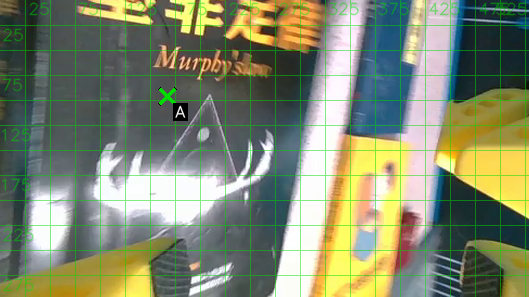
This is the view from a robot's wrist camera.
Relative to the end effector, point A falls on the left.
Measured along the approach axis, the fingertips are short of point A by 3 inches.
